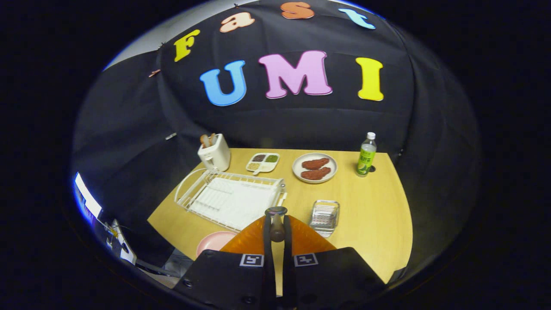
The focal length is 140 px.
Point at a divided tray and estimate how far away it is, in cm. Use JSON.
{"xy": [263, 162], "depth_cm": 74.0}
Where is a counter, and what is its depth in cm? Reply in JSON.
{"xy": [379, 202], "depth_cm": 40.7}
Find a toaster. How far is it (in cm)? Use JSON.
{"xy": [214, 153], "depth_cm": 64.9}
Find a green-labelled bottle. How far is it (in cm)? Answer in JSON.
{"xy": [366, 155], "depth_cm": 47.7}
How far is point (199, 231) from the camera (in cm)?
41.0
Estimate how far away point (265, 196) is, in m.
0.53
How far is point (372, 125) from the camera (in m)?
0.69
